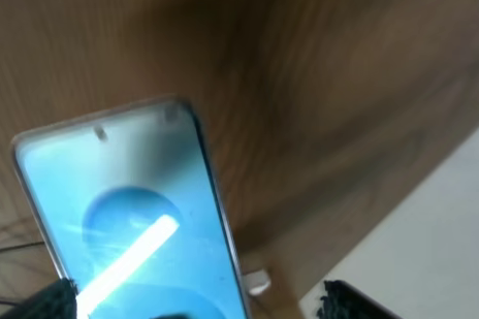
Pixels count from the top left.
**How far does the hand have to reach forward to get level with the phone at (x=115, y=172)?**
about 3.5 cm

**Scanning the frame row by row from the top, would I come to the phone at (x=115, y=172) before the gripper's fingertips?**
yes

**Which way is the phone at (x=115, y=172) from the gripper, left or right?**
left

